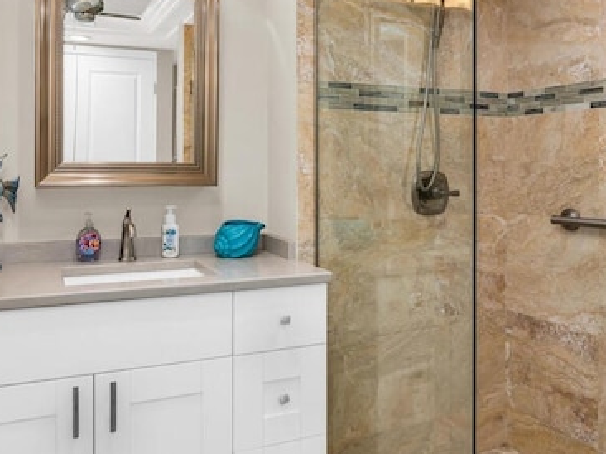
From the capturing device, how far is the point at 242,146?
8.13 ft

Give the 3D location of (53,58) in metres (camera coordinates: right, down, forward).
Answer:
(-0.91, -0.62, 2.11)

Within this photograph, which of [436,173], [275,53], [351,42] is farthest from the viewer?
[275,53]

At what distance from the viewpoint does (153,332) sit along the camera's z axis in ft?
5.82

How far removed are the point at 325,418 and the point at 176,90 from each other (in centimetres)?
133

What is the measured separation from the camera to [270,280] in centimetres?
192

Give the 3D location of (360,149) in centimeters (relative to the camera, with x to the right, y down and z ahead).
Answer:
(20, -27, 205)

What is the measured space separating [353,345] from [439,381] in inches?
16.4

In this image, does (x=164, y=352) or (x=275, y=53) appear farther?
(x=275, y=53)

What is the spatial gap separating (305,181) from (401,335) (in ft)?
2.26

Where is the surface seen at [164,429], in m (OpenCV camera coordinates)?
(-0.41, 0.60, 1.82)

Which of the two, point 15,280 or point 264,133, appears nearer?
point 15,280

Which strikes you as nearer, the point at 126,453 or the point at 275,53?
the point at 126,453

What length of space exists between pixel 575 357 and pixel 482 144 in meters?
0.99

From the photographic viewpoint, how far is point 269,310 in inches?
76.4

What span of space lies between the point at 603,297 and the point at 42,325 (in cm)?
204

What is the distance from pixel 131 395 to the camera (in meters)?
1.76

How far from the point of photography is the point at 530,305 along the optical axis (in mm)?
2735

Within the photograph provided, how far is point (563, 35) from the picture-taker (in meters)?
2.47

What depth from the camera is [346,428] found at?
220cm

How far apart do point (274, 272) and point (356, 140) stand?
54 centimetres

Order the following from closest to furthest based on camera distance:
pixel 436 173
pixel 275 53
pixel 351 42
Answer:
pixel 436 173 < pixel 351 42 < pixel 275 53

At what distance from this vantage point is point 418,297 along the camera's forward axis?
185 cm
